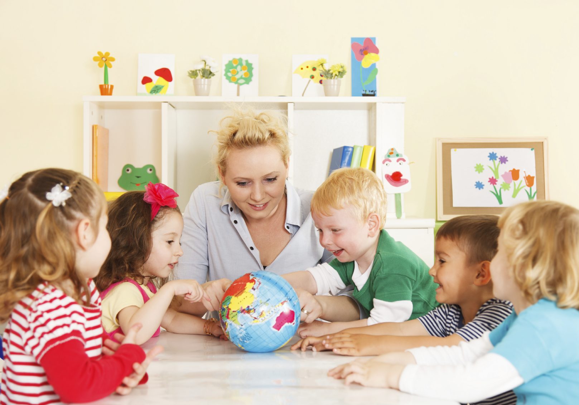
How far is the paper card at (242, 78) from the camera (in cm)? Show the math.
Opposite edges: (240, 54), (240, 96)
Actual span ≈ 26.5 cm
Span in pixels = 96 − 54 = 42 px
Focal length ≈ 520 px
Distance = focal length × actual span / span in pixels = 520 × 26.5 / 42 = 328.1 cm
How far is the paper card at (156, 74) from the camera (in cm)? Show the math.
Opposite edges: (155, 53), (155, 94)
Actual span ≈ 25.8 cm
Span in pixels = 94 − 53 = 41 px
Distance = focal length × actual span / span in pixels = 520 × 25.8 / 41 = 327.2 cm
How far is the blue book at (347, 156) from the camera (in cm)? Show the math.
Opposite edges: (348, 146), (345, 167)
Actual span ≈ 13.3 cm
Span in pixels = √((348 − 345)² + (167 − 146)²) = 21 px
Distance = focal length × actual span / span in pixels = 520 × 13.3 / 21 = 329.3 cm
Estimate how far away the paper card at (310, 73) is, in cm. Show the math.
Opposite edges: (309, 54), (309, 96)
Actual span ≈ 26.5 cm
Span in pixels = 96 − 54 = 42 px
Distance = focal length × actual span / span in pixels = 520 × 26.5 / 42 = 328.1 cm
